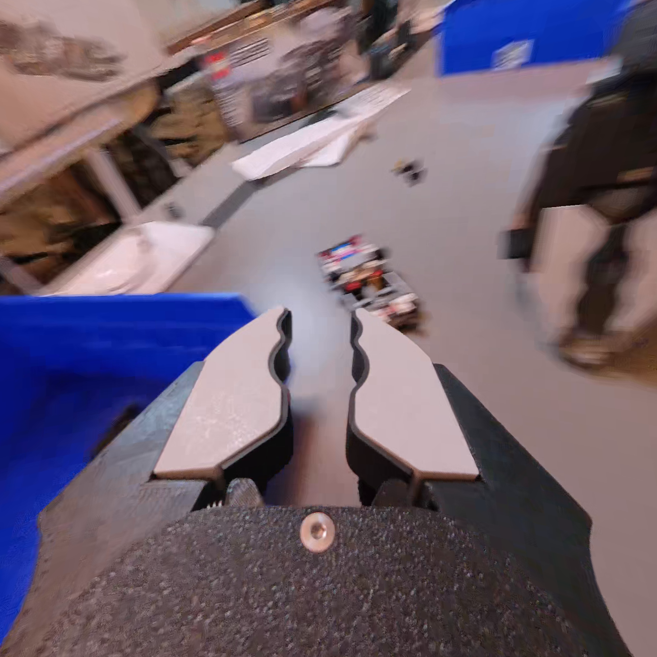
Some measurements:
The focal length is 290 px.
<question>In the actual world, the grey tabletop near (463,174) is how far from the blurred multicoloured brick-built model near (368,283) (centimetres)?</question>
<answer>21.2 cm.</answer>
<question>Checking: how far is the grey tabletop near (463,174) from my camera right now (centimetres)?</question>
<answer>36.5 cm.</answer>
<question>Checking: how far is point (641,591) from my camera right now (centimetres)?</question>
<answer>14.1 cm.</answer>
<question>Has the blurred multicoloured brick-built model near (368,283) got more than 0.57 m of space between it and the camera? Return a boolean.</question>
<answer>False</answer>
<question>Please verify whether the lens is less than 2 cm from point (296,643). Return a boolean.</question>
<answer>False</answer>
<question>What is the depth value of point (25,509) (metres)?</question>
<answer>0.222 m.</answer>
